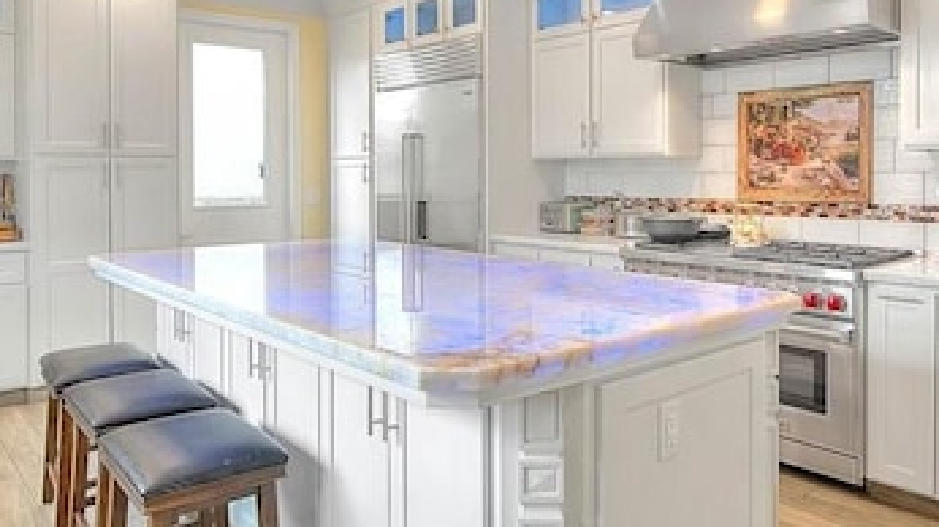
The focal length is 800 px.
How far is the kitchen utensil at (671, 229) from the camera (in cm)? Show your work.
Endpoints: (640, 228), (701, 228)
True size ≈ 31.5 cm
Size in the image = 701 − 640 = 61 px
Distance = focal length × true size ÷ size in the image = 800 × 31.5 ÷ 61 = 413.1 cm
